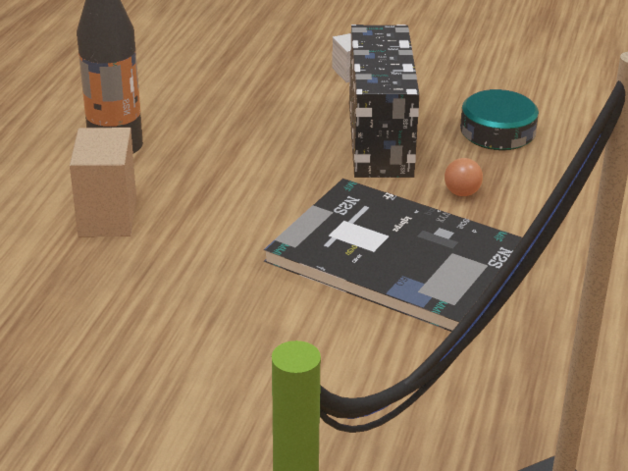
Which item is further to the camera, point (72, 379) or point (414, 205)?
point (414, 205)

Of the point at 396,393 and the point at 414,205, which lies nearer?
the point at 396,393

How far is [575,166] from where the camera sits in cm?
77.0

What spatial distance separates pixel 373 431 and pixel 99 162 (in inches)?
15.19

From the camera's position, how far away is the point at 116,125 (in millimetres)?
1361

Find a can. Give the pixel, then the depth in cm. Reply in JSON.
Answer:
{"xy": [498, 120], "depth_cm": 139.0}

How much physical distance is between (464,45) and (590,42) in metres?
0.162

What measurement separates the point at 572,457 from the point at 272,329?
325 millimetres

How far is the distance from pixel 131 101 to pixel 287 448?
67.5cm

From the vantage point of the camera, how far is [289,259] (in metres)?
1.208

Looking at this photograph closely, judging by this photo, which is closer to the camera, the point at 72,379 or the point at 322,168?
the point at 72,379

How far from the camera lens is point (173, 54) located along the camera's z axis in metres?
1.588

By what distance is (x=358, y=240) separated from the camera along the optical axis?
4.050ft

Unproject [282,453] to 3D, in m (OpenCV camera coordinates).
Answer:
(-0.019, 0.133, 0.772)

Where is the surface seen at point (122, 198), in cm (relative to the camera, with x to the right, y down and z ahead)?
(-18.7, -3.6, 123.6)

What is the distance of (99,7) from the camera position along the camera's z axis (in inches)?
51.01

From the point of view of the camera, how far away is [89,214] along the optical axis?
1245 mm

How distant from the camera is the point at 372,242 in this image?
1232 mm
